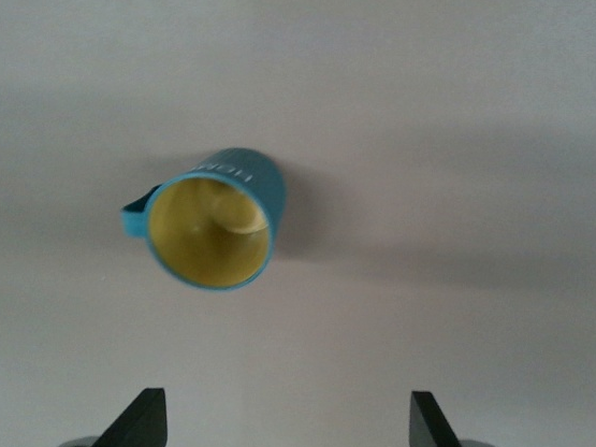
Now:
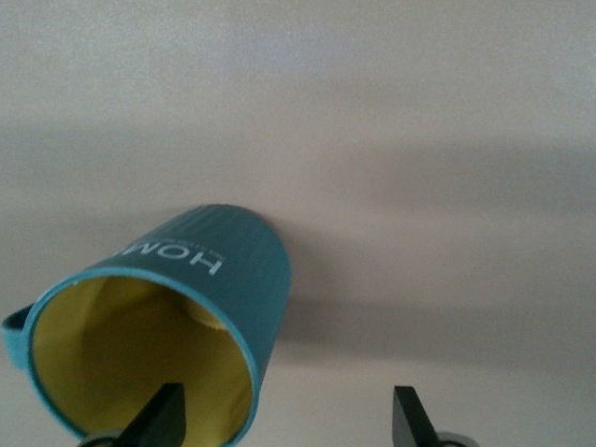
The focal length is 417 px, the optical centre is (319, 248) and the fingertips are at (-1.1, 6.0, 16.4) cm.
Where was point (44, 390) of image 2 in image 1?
[156, 249]
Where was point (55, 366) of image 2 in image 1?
[158, 236]
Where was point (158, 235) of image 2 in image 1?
[213, 161]
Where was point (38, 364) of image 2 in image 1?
[152, 233]
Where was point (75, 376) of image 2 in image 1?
[173, 242]
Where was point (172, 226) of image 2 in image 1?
[217, 157]
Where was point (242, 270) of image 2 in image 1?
[262, 181]
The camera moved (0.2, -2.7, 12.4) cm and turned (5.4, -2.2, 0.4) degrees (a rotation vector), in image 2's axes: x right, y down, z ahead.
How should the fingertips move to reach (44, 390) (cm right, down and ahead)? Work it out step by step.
Same point in image 1: (156, 249)
Lens distortion: small
Corrected for the turn = (156, 249) rotated by (-5.4, 2.2, -0.4) degrees = (174, 289)
Shift in x = 174 - 44 = 130 px
Pixels from centre = 174 - 319 = -145 px
Depth = (focal length * move right - pixels from centre * move ahead) / shift = (417 * 0.2 - (-145) * 12.4) / 130 = (83.4 - (-1798)) / 130 = 1881.4 / 130 = 14.5 cm
Right of the camera ~ -9.7 cm
Down from the camera ~ 5.0 cm
Offset = (right, down, depth) - fingertips = (-9.7, 5.0, 14.5) - (-1.1, 6.0, 16.4) = (-8.6, -1.0, -1.9) cm
Would the fingertips close on that exact spot? no
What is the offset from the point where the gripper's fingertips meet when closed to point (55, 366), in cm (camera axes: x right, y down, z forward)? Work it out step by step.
Same point in image 1: (158, 236)
Lens distortion: small
Corrected for the turn = (158, 236) rotated by (-5.4, 2.2, -0.4) degrees = (176, 276)
Shift in x = 176 - 55 = 121 px
Pixels from centre = 176 - 319 = -143 px
Depth = (focal length * move right - pixels from centre * move ahead) / shift = (417 * 0.2 - (-143) * 12.4) / 121 = (83.4 - (-1773.2)) / 121 = 1856.6 / 121 = 15.3 cm
Right of the camera = (x - centre x) * depth / focal length = (55 - 319) * 15.3 / 417 = -9.7 cm
Down from the camera = (y - centre y) * depth / focal length = (366 - 248) * 15.3 / 417 = 4.3 cm
Offset = (right, down, depth) - fingertips = (-9.7, 4.3, 15.3) - (-1.1, 6.0, 16.4) = (-8.6, -1.7, -1.1) cm
Would the fingertips close on that exact spot? no
